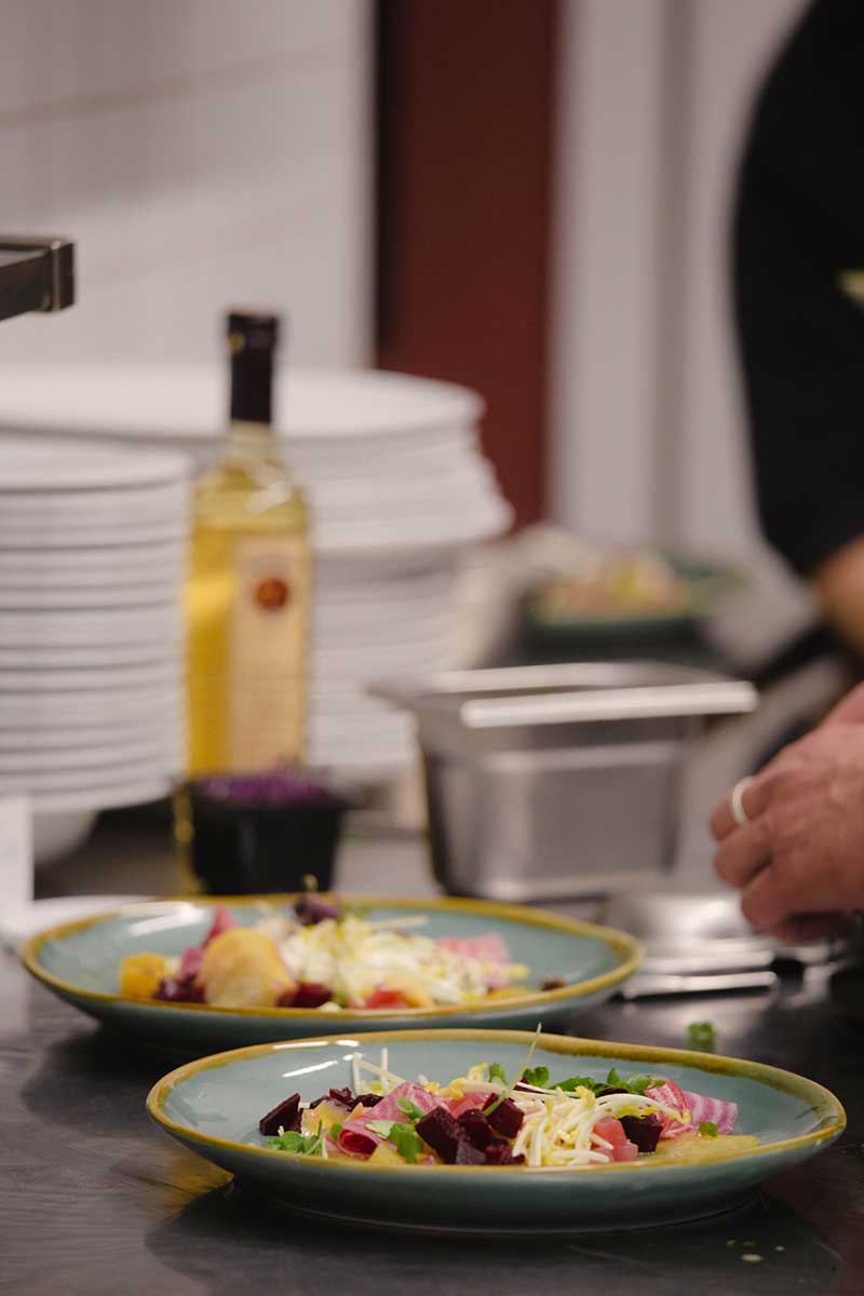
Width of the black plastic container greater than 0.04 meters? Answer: yes
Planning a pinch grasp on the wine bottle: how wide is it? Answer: 0.07 meters
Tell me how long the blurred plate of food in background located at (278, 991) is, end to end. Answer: 0.27 meters
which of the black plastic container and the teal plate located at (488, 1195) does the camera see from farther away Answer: the black plastic container
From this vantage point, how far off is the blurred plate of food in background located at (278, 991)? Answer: 1.55 meters
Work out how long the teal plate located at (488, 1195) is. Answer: 0.26 meters
